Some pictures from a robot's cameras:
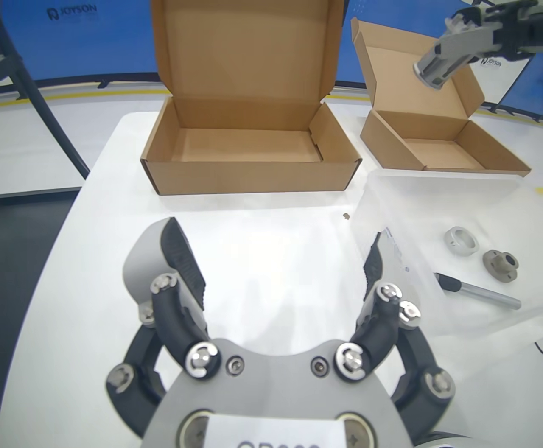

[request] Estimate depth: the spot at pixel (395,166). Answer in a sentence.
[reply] The depth is 387mm.
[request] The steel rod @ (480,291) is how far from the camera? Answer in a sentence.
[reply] It's roughly 268mm from the lens.
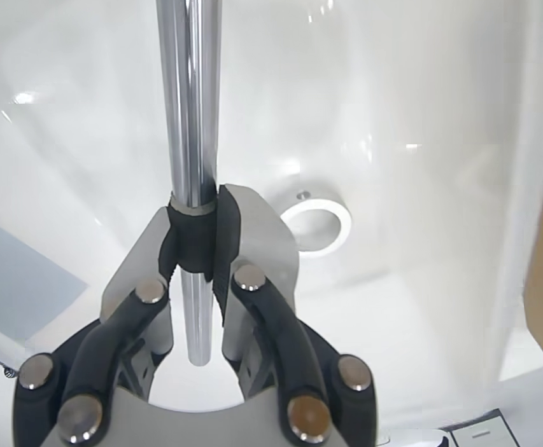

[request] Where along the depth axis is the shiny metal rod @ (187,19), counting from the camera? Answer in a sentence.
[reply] The depth is 65mm.
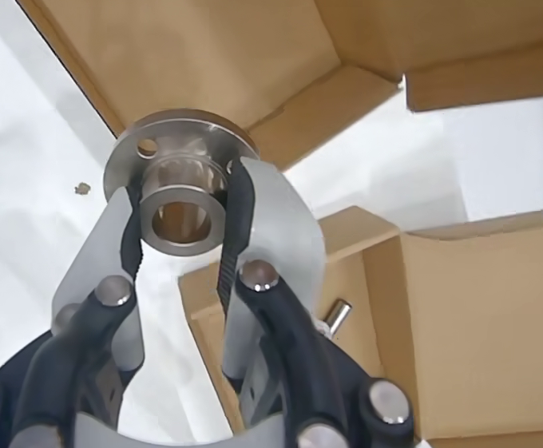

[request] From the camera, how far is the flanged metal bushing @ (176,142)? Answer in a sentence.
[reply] The depth is 118mm.
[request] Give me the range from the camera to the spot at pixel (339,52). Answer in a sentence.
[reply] I'd estimate 367mm.
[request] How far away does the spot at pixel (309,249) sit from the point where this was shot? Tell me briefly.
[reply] About 100mm from the camera.
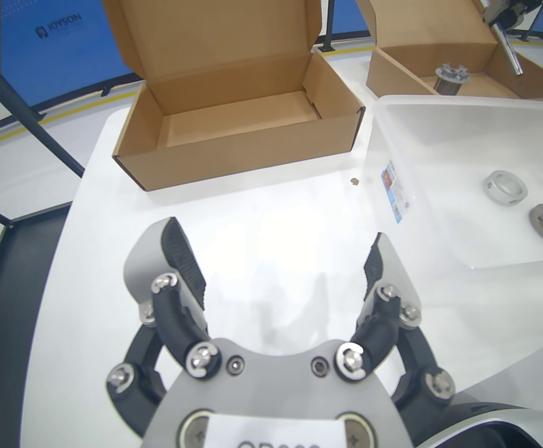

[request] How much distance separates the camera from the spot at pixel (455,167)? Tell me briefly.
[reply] Roughly 275mm.
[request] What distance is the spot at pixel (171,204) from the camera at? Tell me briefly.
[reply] Close to 277mm.
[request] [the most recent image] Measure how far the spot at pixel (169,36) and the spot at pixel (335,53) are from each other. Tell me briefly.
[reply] 1999mm
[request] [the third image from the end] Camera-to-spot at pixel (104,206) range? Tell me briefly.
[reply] Looks like 191mm.
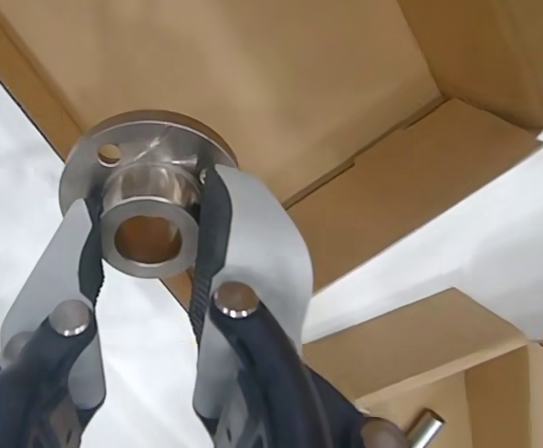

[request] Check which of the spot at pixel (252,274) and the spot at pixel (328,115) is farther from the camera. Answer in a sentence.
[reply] The farther one is the spot at pixel (328,115).
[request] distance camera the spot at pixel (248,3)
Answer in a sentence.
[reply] That's 261mm.
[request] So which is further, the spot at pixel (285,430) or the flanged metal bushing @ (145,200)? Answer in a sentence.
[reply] That would be the flanged metal bushing @ (145,200).
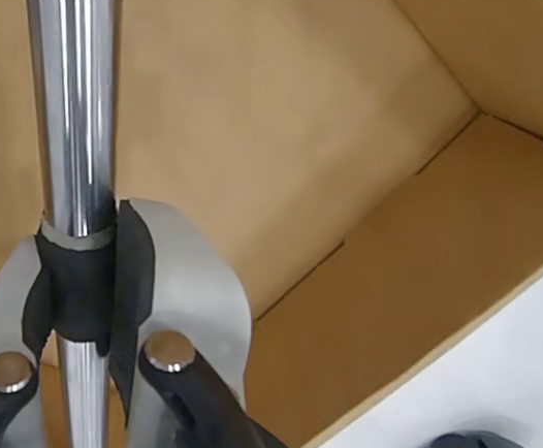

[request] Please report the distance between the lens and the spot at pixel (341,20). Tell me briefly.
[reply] Depth: 183mm.
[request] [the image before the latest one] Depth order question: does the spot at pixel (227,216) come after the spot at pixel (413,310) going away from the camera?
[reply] No.
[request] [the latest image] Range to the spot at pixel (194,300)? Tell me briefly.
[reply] Somewhere near 95mm.
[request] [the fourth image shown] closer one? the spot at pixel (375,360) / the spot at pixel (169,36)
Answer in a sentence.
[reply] The spot at pixel (375,360) is nearer the lens.
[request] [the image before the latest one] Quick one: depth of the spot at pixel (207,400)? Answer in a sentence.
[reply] I'd say 96mm.
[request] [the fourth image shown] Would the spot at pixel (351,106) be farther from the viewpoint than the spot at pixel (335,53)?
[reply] No.
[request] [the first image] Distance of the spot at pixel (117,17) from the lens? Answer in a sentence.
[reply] The spot at pixel (117,17) sits about 1405mm away.
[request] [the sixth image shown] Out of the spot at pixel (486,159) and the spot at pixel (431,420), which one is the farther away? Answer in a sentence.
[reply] The spot at pixel (431,420) is the farther one.
